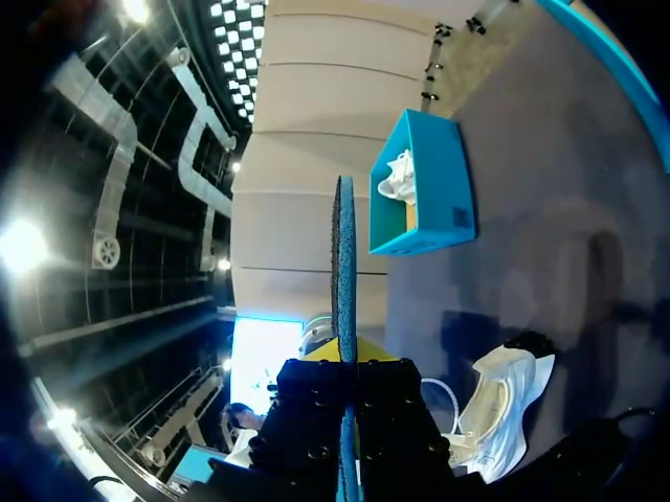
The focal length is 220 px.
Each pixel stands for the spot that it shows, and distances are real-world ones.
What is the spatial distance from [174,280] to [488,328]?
540.9cm

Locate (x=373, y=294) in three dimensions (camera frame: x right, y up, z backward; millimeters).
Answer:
(219, -354, -2069)

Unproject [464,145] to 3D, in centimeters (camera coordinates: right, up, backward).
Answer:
(26.5, 25.9, -41.6)

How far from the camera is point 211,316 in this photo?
4.958 meters

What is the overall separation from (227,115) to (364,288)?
17.248ft

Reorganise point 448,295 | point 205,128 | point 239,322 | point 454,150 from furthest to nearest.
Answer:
point 205,128 > point 239,322 > point 448,295 > point 454,150

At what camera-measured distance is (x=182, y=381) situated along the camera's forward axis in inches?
136.06

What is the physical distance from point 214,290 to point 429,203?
6.168 meters

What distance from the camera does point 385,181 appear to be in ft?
2.167

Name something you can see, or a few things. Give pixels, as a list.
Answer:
- insole (343,261)

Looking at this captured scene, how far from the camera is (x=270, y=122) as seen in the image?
1864 mm

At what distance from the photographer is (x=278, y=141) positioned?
190.1 cm

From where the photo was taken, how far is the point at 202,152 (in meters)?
3.901

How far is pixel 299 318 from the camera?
6.570 ft

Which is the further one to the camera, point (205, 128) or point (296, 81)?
point (205, 128)

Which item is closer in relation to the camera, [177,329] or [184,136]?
[184,136]

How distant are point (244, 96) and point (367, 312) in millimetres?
4922

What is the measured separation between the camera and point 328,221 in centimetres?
185.9
